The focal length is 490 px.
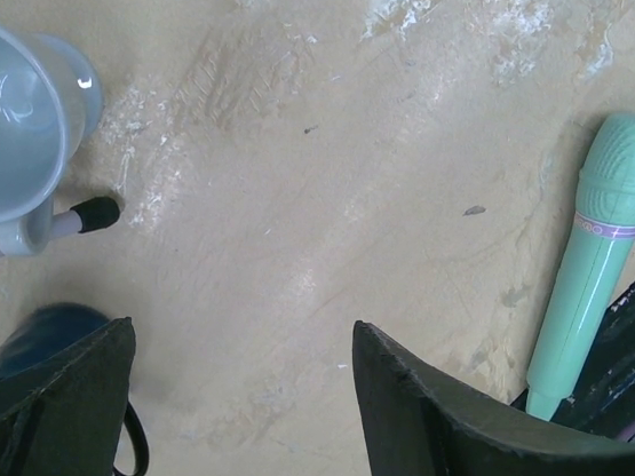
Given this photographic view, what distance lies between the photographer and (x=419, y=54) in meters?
0.295

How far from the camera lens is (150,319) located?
1.101 ft

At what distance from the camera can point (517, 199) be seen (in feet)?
1.115

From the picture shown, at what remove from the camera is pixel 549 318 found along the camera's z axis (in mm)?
363

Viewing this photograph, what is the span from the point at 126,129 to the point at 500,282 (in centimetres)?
27.3

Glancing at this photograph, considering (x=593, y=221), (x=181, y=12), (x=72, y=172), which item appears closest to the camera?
(x=181, y=12)

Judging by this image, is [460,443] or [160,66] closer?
[460,443]

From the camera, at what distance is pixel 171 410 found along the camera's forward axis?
36.8 centimetres

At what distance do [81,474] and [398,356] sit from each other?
0.242 feet

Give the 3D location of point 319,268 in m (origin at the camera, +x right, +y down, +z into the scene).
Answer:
(0.001, 0.021, 0.339)

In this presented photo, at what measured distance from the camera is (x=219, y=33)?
0.274m

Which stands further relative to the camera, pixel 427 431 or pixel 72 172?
pixel 72 172

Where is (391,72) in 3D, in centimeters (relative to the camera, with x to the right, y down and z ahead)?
(4.3, -9.7, 29.6)

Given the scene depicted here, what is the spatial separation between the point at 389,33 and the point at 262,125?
0.292ft

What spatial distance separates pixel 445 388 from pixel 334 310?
0.852 ft

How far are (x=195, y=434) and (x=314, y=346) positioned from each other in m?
0.123

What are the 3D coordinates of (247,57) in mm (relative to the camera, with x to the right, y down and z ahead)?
(-40, -103, 281)

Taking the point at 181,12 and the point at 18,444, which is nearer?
the point at 18,444

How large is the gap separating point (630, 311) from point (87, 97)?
40.5 cm

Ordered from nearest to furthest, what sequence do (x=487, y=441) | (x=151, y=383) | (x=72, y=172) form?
(x=487, y=441) < (x=72, y=172) < (x=151, y=383)

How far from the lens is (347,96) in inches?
11.72

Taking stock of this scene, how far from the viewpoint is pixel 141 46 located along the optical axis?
0.270 m

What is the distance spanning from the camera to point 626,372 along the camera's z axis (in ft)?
1.333
